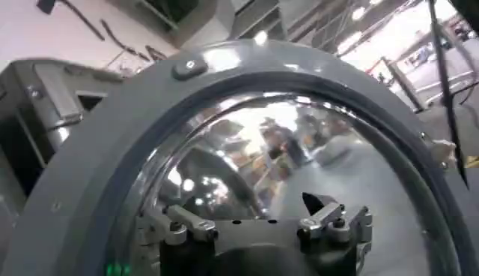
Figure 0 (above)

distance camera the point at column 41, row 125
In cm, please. approx. 37.1 centimetres
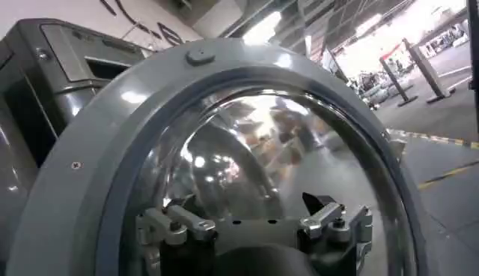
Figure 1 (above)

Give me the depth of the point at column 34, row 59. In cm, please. approx. 35.9 centimetres
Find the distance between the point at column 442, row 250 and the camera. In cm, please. approx. 81.4 centimetres
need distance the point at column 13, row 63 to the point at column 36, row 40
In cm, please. approx. 5.1 centimetres
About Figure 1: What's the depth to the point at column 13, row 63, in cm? approx. 36.8 centimetres
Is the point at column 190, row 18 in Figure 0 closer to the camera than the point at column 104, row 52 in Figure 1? no
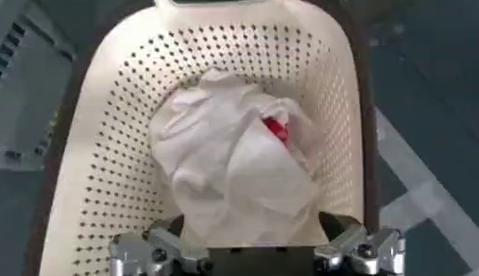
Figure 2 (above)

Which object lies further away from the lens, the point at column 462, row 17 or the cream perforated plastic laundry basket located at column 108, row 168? the point at column 462, row 17
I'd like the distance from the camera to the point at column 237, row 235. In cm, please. approx. 39.2 centimetres
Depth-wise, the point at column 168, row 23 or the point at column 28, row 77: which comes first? the point at column 168, row 23
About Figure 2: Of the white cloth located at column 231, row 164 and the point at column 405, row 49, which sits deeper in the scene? the point at column 405, row 49
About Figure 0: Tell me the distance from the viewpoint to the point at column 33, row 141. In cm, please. approx. 37.1 centimetres
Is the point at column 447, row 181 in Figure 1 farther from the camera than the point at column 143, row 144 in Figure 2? yes
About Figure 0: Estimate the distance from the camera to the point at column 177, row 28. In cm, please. approx. 495.0 centimetres
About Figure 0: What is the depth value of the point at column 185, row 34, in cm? approx. 490.1 centimetres
